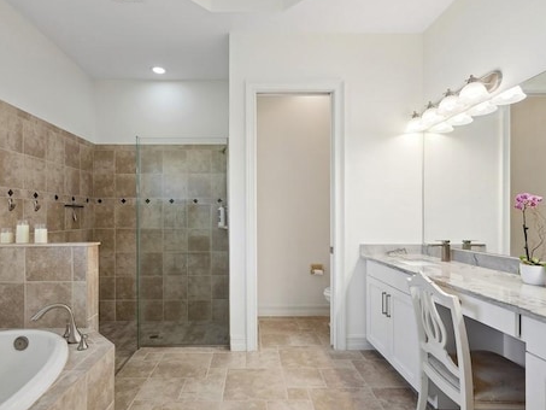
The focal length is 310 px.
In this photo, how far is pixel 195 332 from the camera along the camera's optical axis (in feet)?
9.49

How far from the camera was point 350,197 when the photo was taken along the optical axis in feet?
8.94

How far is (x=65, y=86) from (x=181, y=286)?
2.28 meters

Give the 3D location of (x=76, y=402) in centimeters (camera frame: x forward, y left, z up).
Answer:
(118, 82, -82)

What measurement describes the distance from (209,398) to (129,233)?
2.16 meters

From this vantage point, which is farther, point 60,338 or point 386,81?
point 386,81

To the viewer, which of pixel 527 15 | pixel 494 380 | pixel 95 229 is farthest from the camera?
pixel 95 229

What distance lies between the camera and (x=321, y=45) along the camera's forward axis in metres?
2.73

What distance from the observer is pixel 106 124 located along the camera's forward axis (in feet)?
11.4

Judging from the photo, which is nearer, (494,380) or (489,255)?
(494,380)

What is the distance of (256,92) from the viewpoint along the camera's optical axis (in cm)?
267

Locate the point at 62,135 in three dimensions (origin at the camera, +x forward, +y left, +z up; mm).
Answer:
(2822, 2036, 664)

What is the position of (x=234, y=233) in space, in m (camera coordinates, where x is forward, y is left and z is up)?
(2.62, 0.34, -0.25)

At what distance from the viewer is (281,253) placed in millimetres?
3613

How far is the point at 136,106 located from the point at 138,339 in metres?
2.54

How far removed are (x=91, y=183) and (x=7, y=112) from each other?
1.34 meters

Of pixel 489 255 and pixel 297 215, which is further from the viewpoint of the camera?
pixel 297 215

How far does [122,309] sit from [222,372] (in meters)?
1.72

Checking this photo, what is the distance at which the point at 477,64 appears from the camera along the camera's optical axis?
227 centimetres

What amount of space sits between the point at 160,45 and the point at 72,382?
272 cm

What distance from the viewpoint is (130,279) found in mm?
3359

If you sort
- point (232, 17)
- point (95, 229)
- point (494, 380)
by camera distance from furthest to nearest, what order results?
point (95, 229) → point (232, 17) → point (494, 380)

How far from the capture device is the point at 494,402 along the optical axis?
4.48 ft
